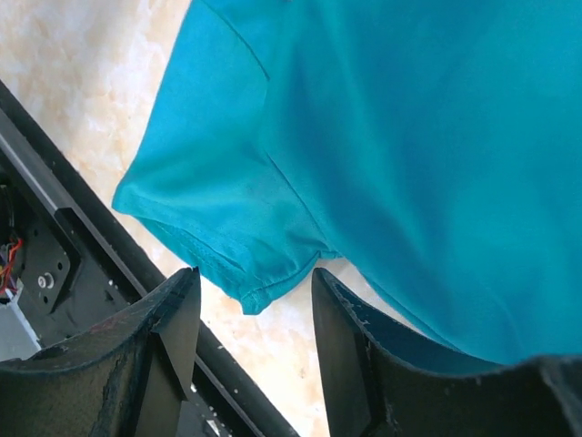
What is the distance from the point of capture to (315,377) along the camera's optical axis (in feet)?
0.701

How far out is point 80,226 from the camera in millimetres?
306

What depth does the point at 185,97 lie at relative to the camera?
224 mm

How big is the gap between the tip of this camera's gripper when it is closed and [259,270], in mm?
67

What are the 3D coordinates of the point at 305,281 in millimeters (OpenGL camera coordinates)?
(7, -34, -210)

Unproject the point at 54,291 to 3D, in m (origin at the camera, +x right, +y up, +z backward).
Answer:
(-0.193, -0.060, -0.305)

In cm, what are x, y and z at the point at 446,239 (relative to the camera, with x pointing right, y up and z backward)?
(6.5, -0.9, -16.8)

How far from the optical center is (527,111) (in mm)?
152

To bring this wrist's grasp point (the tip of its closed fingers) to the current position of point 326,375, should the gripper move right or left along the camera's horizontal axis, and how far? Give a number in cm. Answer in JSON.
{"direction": "right", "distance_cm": 2.5}

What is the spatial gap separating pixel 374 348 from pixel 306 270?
126 mm

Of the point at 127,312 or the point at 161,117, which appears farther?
the point at 161,117

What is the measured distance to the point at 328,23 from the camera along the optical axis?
0.175 m

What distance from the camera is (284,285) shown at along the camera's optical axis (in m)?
0.209

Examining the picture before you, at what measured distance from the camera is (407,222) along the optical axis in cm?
17.4

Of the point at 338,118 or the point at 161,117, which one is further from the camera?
the point at 161,117

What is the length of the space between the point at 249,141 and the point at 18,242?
0.794 ft

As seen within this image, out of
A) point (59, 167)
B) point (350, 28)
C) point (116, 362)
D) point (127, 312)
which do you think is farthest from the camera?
point (59, 167)

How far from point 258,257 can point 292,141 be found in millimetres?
69

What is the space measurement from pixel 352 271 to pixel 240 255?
0.206ft

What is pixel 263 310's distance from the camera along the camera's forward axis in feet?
0.735

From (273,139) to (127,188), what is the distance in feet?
0.378

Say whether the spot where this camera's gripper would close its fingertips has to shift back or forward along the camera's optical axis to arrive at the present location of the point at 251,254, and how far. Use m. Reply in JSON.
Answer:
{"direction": "forward", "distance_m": 0.068}

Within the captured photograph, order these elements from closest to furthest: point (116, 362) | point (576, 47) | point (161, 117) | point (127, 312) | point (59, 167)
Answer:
1. point (116, 362)
2. point (127, 312)
3. point (576, 47)
4. point (161, 117)
5. point (59, 167)

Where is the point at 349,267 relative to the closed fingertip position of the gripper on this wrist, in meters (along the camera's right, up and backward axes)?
(0.043, -0.003, -0.050)

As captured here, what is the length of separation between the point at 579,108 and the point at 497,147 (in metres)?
0.028

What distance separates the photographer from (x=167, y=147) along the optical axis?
0.767ft

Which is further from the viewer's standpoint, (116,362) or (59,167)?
(59,167)
